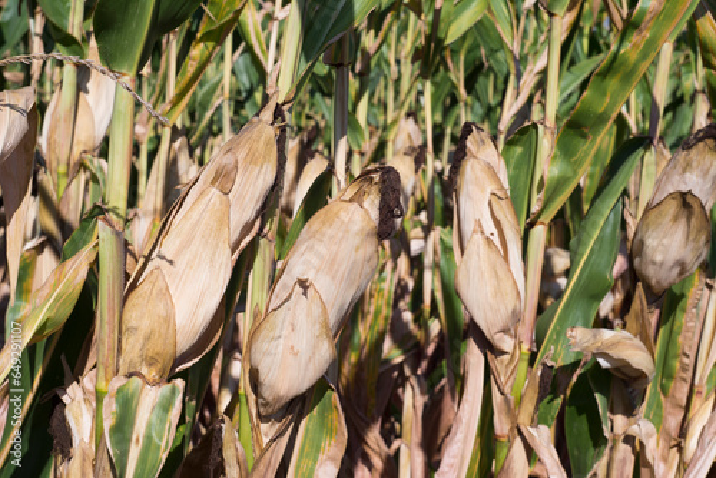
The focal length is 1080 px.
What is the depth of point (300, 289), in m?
0.772
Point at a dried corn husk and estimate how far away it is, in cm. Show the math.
Pixel: (198, 252)
Edges: (141, 369), (275, 100)
Span in pixels = sqrt((275 - 141)^2 + (369 - 100)^2) = 301 px
Physical span: about 21.1 cm
Distance = focal length * physical span / span in pixels = 1080 * 21.1 / 301 = 75.7 cm
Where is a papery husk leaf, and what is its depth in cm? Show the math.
Pixel: (195, 268)
Edges: (179, 369), (221, 176)
Span in pixels = sqrt((221 - 179)^2 + (369 - 176)^2) = 198 px
Physical span: about 13.8 cm
Distance = focal length * physical span / span in pixels = 1080 * 13.8 / 198 = 75.3 cm
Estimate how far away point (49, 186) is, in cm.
97.9
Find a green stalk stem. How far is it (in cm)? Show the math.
Pixel: (540, 231)
Edges: (501, 458), (557, 16)
Span in pixels = sqrt((557 - 501)^2 + (458 - 16)^2) = 446 px
Physical span: about 38.3 cm
Distance = focal length * physical span / span in pixels = 1080 * 38.3 / 446 = 92.7 cm
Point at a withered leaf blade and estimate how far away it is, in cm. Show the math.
Pixel: (489, 292)
Edges: (473, 235), (507, 352)
Span in pixels = sqrt((507 - 473)^2 + (352 - 235)^2) = 122 px
Physical span: about 10.2 cm
Distance = focal length * physical span / span in pixels = 1080 * 10.2 / 122 = 90.3 cm
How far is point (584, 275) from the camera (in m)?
1.001
